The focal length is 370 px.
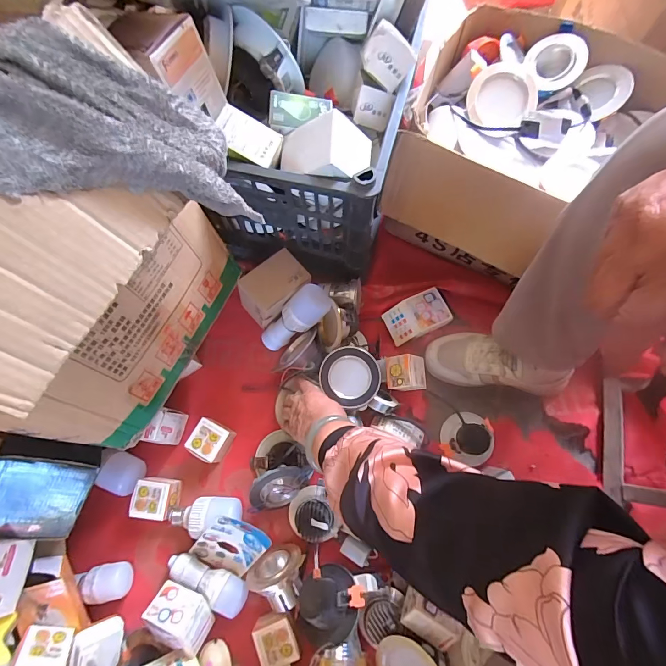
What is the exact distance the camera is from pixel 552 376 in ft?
1.880

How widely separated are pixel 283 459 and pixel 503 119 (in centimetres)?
60.0

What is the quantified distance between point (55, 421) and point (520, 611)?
436mm

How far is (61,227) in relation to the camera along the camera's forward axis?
0.282 metres

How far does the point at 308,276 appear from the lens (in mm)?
604

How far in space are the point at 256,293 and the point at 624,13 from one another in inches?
28.71

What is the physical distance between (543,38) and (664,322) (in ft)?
1.975

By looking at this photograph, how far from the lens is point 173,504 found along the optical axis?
0.586 metres

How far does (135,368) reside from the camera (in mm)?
442

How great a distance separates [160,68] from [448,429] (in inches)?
24.94

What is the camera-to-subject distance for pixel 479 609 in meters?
0.207

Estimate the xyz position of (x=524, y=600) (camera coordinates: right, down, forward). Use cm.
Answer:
(9.7, 13.5, 18.4)

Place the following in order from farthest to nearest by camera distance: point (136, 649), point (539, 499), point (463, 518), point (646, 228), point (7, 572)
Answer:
point (136, 649)
point (7, 572)
point (463, 518)
point (539, 499)
point (646, 228)

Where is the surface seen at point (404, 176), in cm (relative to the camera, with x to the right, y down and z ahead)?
(10.2, -22.4, 52.4)

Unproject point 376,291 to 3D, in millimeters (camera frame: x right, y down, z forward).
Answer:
(81, -78, 683)

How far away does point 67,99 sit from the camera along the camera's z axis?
0.267m

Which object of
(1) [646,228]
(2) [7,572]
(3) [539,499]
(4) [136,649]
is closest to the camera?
(1) [646,228]

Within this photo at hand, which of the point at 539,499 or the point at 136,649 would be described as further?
the point at 136,649

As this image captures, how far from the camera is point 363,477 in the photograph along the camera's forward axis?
1.059 ft

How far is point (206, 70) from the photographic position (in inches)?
17.71

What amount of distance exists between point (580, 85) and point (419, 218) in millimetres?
323

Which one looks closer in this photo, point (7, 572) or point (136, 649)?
point (7, 572)

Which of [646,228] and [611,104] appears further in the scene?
[611,104]
